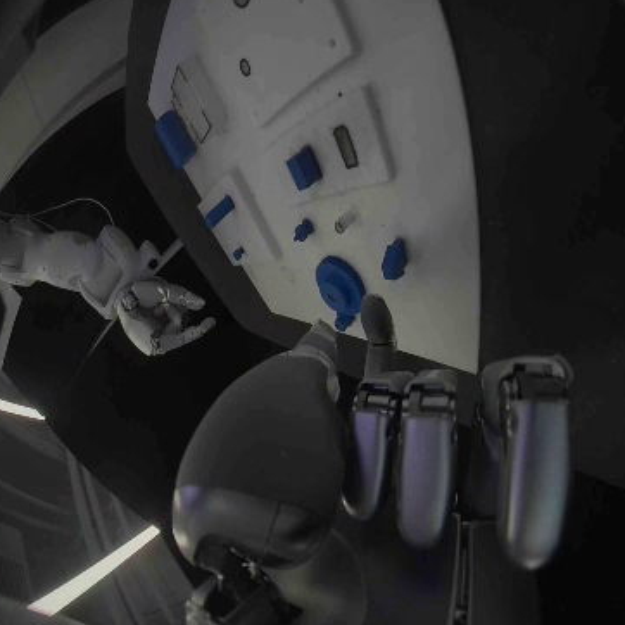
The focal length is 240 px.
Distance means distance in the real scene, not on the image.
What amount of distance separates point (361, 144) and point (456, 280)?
0.348 feet

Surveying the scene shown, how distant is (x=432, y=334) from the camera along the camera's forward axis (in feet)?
0.703

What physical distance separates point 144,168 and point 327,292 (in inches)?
23.66

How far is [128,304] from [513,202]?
0.458 metres

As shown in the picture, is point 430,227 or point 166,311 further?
point 166,311

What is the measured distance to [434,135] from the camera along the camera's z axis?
0.373 ft

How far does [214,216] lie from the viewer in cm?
27.7

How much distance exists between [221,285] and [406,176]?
62.2cm

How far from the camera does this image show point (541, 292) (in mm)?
116

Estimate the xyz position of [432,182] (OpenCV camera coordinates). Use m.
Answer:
(0.074, -0.069, 0.132)

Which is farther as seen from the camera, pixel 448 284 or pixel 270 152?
pixel 270 152

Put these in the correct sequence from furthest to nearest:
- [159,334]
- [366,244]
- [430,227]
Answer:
[159,334]
[366,244]
[430,227]

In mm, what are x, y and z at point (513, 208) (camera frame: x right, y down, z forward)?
(119, -55, 107)

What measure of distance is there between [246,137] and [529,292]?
0.274 metres

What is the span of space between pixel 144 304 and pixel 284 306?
0.244 meters

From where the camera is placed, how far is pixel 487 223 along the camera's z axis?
0.126m

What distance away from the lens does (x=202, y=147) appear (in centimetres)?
27.9

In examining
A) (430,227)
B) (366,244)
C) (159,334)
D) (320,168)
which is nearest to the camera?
(430,227)

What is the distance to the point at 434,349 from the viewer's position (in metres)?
0.225

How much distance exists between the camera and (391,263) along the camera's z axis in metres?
0.169

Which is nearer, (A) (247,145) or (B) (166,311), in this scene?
(A) (247,145)

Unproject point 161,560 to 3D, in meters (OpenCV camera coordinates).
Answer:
(-1.703, 2.019, 1.672)

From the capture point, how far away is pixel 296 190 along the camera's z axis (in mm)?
213
